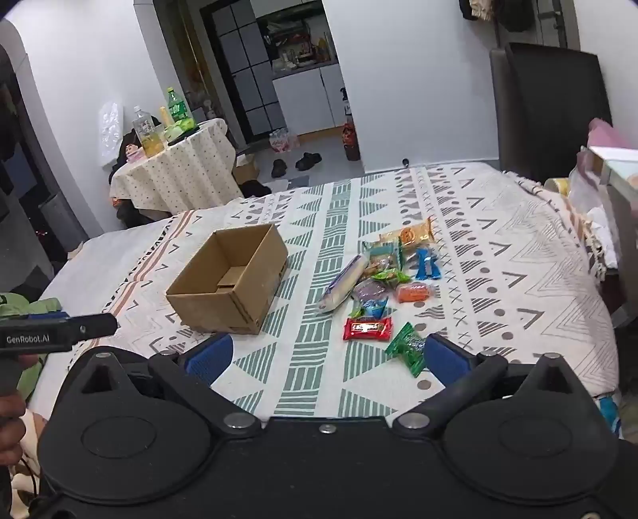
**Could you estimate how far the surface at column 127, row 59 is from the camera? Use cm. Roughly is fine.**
Approx. 131 centimeters.

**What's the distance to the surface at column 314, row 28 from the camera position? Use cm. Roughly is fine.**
Approx. 246 centimeters.

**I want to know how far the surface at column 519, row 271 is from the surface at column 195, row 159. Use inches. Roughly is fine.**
Approx. 45 inches.

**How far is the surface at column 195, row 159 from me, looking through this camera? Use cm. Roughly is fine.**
Approx. 106 centimeters.

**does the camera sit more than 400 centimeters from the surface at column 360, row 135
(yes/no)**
No.

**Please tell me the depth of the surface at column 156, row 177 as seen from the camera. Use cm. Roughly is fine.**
Approx. 100 centimeters.

